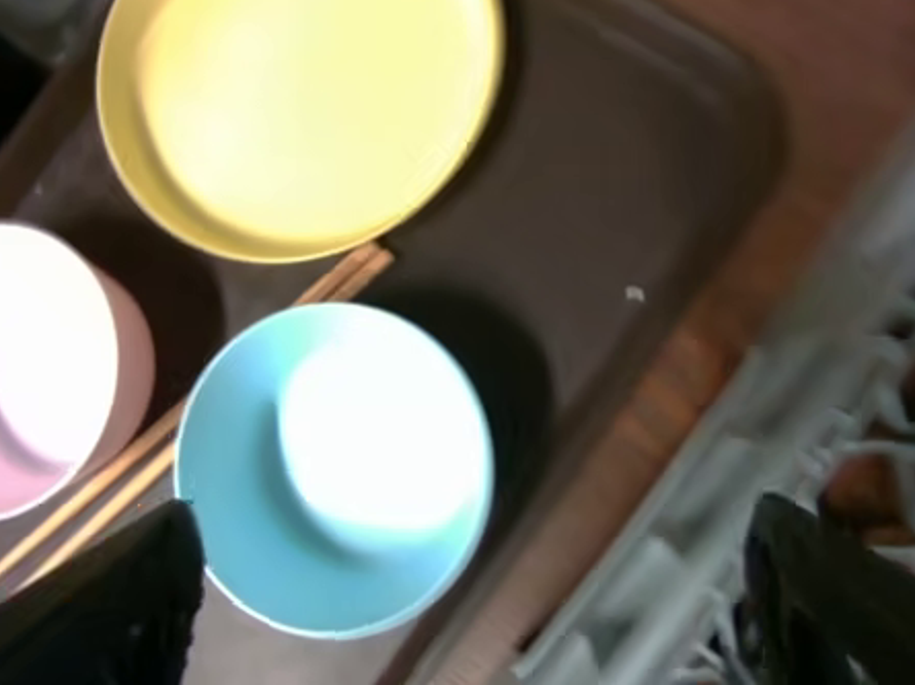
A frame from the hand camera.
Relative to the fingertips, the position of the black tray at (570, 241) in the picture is higher.
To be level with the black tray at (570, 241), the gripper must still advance 20.2 cm.
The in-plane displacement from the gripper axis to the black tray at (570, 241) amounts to 4.6 cm right and 2.1 cm down.
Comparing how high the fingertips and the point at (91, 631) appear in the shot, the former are higher.
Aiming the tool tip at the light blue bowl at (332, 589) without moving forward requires 5.1 cm left and 13.8 cm down.
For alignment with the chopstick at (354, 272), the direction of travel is left.
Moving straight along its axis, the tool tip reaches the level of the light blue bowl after 12.2 cm.
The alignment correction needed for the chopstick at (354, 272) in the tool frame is 4.8 cm left and 3.6 cm down.
